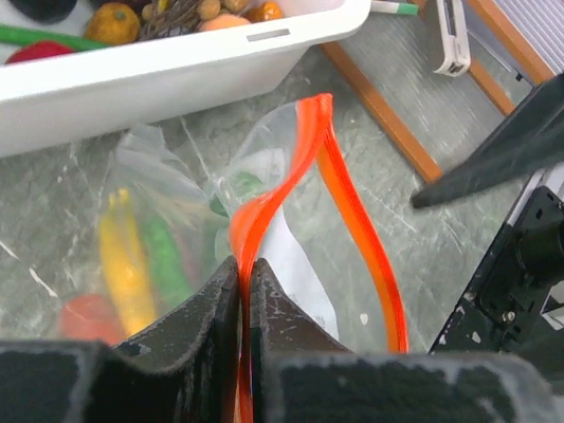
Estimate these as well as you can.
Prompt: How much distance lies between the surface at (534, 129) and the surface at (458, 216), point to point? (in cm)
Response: Close to 38.7 cm.

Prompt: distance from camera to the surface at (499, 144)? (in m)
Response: It's about 0.156 m away.

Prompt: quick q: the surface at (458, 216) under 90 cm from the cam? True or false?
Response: True

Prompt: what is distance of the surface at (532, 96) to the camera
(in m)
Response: 0.165 m or so.

